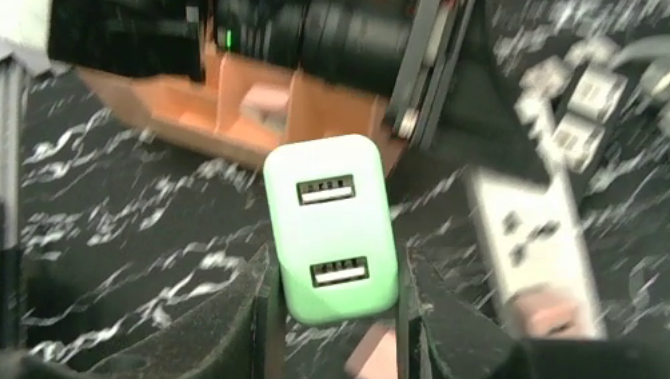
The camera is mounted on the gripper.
**Question:** Camera-to-spot at pixel (347, 22) range?
**Answer:** 30.4 centimetres

**Question:** need distance the spot at pixel (347, 22) to the spot at pixel (485, 192)
**Answer:** 12.2 centimetres

**Question:** Which is farther from the spot the photo was taken from, the spot at pixel (351, 352) or the spot at pixel (122, 162)?
**Answer:** the spot at pixel (122, 162)

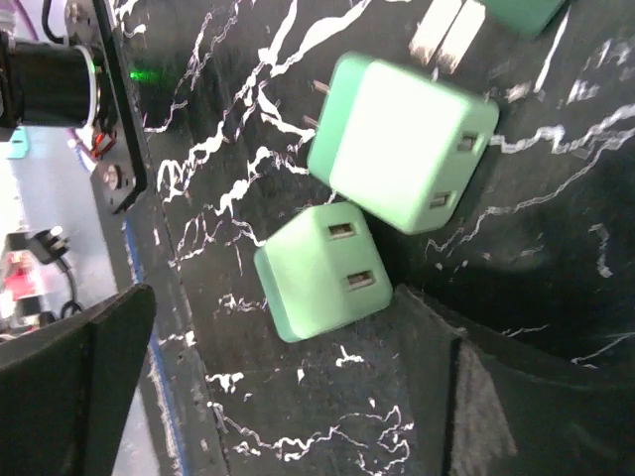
**Question:** Camera-to-spot at pixel (618, 237) range?
**Answer:** 11.0 centimetres

**Question:** need distance the spot at pixel (564, 35) to the spot at pixel (554, 231)
**Answer:** 5.1 centimetres

**Question:** Which is farther from the spot the photo was taken from, the spot at pixel (554, 231) or the spot at pixel (210, 170)?
**Answer:** the spot at pixel (210, 170)

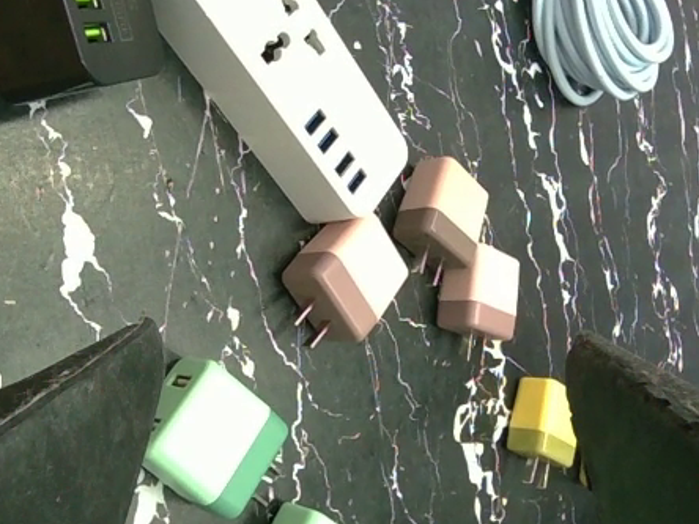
**Question:** Camera-to-spot at pixel (103, 203) range?
**Answer:** 24.1 centimetres

**Question:** need distance the spot at pixel (202, 63) to the spot at pixel (356, 299)
**Answer:** 11.2 centimetres

**Question:** Which is farther from the spot the photo was taken from, the spot at pixel (528, 499) or the spot at pixel (202, 63)?
**Answer:** the spot at pixel (528, 499)

